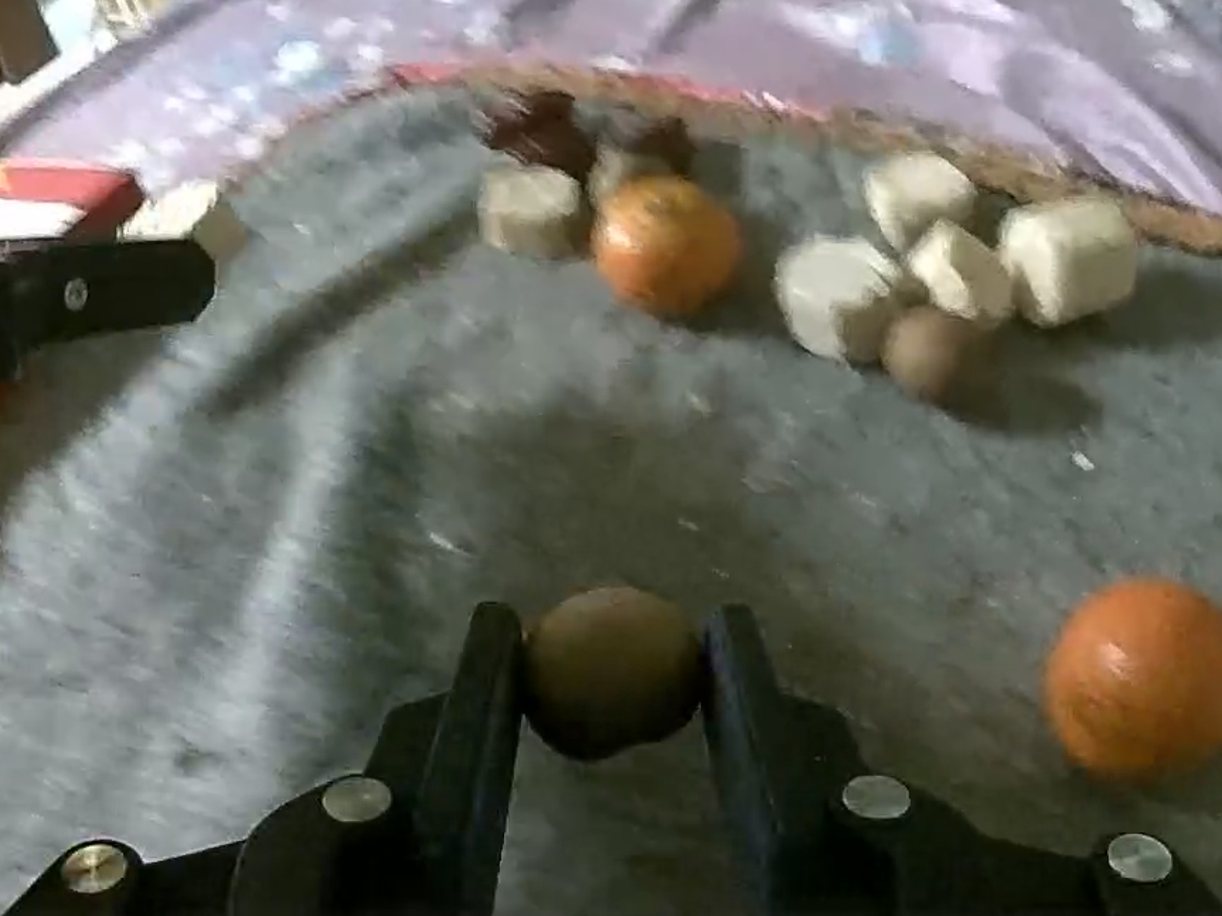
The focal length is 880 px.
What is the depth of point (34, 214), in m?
0.327
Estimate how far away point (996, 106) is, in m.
0.256
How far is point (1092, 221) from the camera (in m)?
0.179
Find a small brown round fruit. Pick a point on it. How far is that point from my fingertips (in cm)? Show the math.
Where the fingertips would meet: at (603, 651), depth: about 12.9 cm
Small brown round fruit: at (615, 687), depth: about 10.2 cm
Ahead = object depth - fingertip depth = 10.2 - 12.9 = -2.7 cm
Right of the fingertips: about 0.1 cm
Down from the fingertips: about -0.3 cm
Total distance = sqrt(ahead^2 + right^2 + down^2) = sqrt((-2.7)^2 + 0.1^2 + (-0.3)^2) = 2.7 cm
